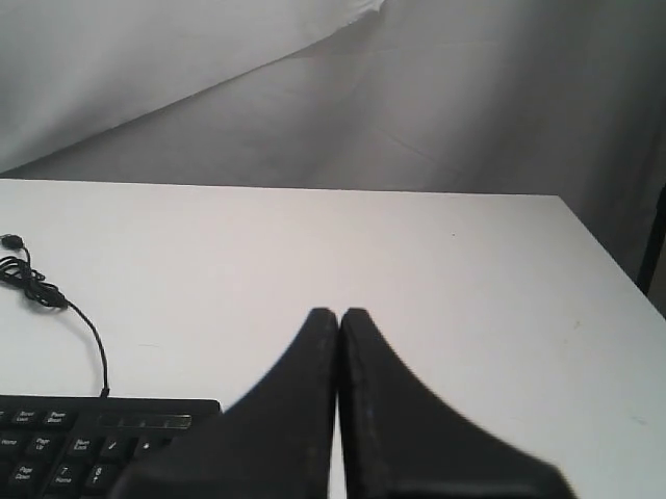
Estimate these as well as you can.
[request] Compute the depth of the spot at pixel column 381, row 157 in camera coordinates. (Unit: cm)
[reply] 91.9
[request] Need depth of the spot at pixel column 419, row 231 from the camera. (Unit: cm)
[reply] 60.4
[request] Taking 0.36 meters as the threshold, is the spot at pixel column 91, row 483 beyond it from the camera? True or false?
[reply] False
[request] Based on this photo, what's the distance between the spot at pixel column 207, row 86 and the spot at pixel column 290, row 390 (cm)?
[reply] 84.3
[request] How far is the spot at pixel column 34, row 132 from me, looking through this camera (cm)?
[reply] 90.2
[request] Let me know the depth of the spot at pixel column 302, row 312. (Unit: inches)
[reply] 18.2
